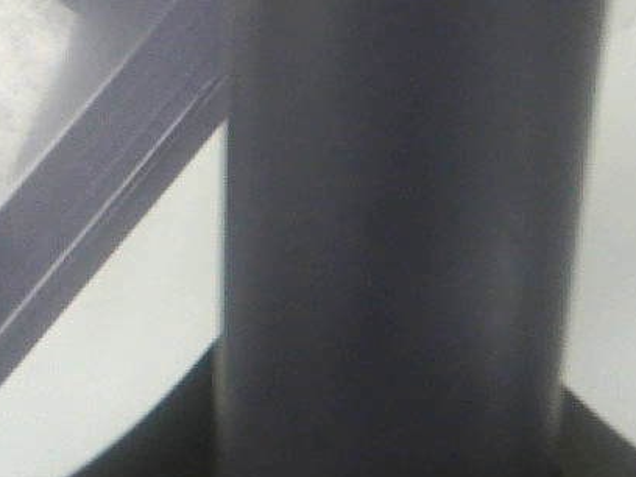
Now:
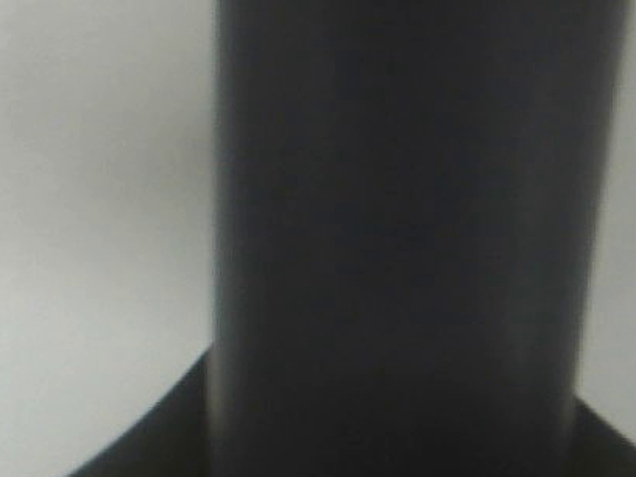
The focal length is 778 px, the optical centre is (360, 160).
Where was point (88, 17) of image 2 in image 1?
hidden
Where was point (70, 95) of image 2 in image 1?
hidden
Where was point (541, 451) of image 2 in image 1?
on the gripper
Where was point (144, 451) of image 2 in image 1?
on the gripper
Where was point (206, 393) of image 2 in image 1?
on the gripper
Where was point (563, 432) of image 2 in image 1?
on the gripper
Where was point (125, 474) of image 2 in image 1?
on the gripper
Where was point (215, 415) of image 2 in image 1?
on the gripper
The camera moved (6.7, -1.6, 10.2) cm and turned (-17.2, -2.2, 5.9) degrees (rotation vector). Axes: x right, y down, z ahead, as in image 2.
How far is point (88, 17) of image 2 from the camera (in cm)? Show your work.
Same point in image 1: hidden, so can't triangulate
Estimated depth ≈ 13.4 cm
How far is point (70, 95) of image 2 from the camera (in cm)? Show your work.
Same point in image 1: hidden, so can't triangulate
Estimated depth ≈ 13.8 cm
